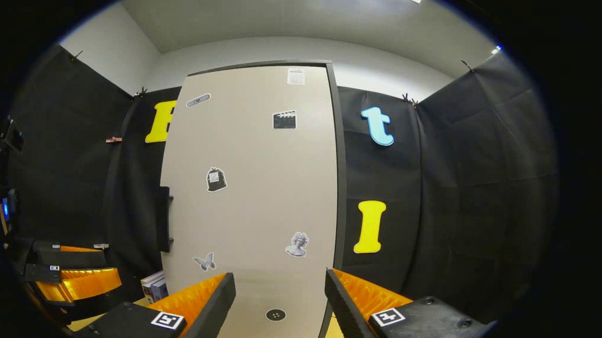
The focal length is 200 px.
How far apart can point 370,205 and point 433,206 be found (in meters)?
0.363

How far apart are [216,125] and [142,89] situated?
120.6 cm

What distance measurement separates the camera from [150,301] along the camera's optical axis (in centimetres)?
29.3

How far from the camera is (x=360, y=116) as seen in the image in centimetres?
94.2

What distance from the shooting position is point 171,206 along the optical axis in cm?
29.1

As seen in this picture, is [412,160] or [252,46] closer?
[412,160]

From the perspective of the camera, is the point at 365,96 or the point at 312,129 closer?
the point at 312,129

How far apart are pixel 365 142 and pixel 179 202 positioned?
2.782 ft

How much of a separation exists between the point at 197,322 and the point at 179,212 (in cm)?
29.0

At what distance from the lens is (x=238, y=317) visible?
231 millimetres

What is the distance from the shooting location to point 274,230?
27.2 centimetres

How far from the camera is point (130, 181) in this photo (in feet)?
2.289

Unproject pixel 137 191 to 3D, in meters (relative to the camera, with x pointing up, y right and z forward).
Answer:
(-0.107, -0.812, 0.692)

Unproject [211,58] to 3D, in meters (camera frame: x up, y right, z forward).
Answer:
(0.918, -0.585, 1.028)

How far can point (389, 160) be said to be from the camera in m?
0.898

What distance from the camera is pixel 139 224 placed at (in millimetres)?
652

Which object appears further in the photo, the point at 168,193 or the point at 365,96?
the point at 365,96

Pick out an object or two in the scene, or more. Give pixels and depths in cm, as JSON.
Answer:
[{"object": "clapperboard", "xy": [284, 119], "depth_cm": 32.0}]
